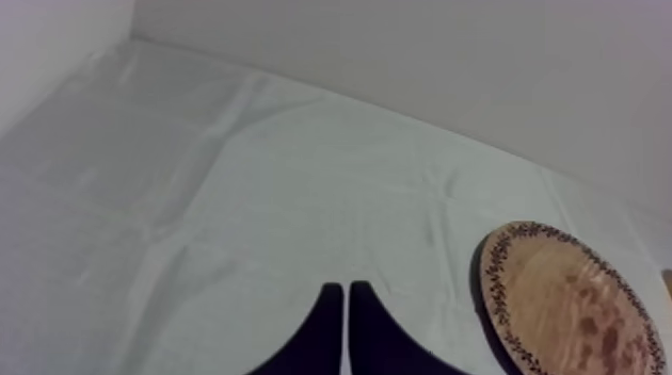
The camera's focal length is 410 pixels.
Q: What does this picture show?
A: A dark gripper is above a pale, creased cloth-like surface, with a round tan object with a dark patterned rim to the right.
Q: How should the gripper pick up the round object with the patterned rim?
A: Open the fingers, move over to its edge, and grip the rim gently while keeping it level.
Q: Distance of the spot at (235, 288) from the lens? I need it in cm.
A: 31.7cm
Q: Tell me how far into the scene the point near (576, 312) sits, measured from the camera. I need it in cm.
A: 36.5cm
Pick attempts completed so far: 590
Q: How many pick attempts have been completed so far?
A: So far, 590 pick attempts have been completed.
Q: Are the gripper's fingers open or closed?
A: Nearly closed
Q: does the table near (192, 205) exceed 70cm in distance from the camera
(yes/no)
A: no
